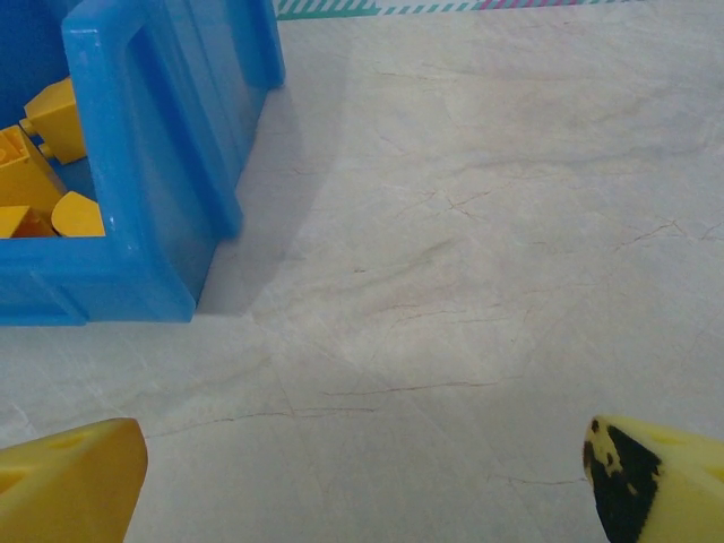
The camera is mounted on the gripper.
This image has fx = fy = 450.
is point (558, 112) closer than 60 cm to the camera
Yep

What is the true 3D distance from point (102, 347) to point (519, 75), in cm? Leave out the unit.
28.4

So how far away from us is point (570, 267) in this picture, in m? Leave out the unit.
0.191

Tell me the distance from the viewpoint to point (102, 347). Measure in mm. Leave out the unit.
185

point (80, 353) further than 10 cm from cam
Yep

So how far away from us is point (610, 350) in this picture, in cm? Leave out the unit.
16.6

